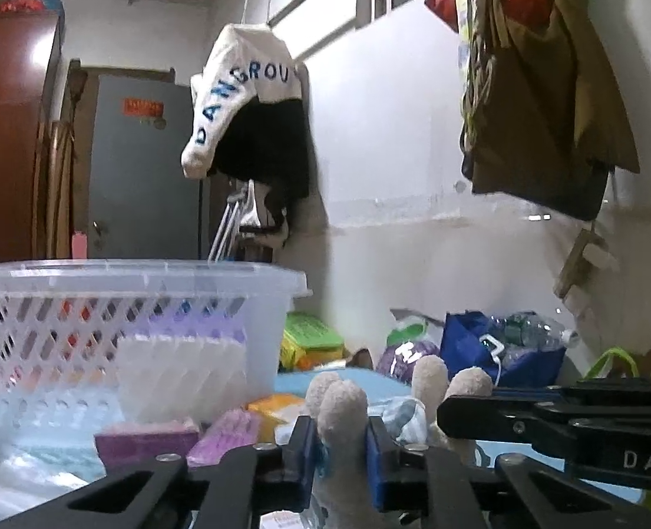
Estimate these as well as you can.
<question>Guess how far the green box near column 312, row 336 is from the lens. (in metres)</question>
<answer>1.34 m</answer>
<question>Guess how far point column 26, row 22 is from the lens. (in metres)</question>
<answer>1.82 m</answer>
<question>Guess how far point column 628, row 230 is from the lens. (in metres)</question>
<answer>0.64 m</answer>
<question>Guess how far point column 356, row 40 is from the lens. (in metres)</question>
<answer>1.34 m</answer>
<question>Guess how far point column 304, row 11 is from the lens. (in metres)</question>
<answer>1.62 m</answer>
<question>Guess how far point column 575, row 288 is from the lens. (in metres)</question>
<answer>0.70 m</answer>
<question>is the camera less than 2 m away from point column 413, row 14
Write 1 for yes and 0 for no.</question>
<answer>1</answer>
